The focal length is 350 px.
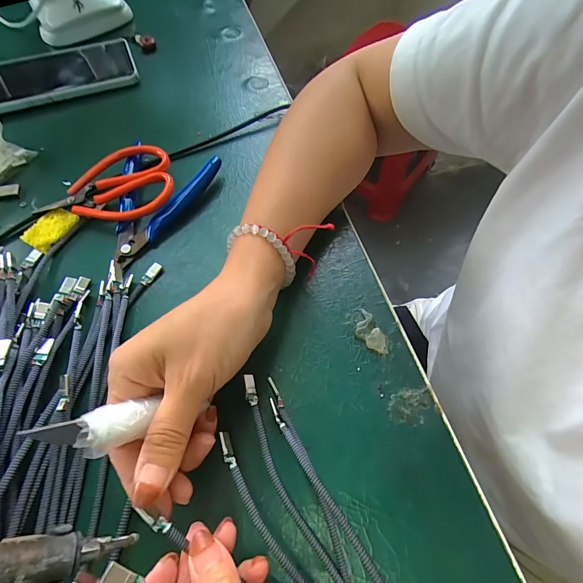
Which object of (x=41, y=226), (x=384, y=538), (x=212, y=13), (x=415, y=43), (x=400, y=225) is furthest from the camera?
(x=400, y=225)

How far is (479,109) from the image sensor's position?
220 millimetres

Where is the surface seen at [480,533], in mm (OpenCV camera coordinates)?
(101, 130, 188)

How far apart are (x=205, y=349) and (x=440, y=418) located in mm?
150

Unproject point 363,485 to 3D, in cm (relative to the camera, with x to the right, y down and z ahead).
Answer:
(4.1, 11.0, 19.9)

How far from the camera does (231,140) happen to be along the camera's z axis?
338 mm

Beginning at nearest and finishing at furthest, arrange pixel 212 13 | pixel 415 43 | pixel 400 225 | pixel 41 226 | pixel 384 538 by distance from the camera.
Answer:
pixel 384 538
pixel 415 43
pixel 41 226
pixel 212 13
pixel 400 225

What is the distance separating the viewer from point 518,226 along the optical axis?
0.751 feet

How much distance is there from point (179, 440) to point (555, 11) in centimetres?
27.4

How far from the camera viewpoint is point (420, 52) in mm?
223

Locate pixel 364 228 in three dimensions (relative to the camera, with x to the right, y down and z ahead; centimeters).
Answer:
(24.1, -20.8, 116.4)

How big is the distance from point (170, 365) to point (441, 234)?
1.171 metres

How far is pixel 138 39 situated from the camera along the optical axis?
1.385ft

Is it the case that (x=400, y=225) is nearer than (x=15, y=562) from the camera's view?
No

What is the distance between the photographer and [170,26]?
455 mm

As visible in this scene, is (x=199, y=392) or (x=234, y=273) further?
(x=234, y=273)

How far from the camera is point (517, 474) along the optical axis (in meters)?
0.232

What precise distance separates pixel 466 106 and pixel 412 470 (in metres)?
0.226

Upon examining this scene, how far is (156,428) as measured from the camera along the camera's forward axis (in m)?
0.161

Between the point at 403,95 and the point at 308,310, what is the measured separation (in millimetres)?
159

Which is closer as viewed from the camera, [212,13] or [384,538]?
[384,538]

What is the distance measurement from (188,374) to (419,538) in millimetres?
151

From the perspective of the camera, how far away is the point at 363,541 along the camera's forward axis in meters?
0.187
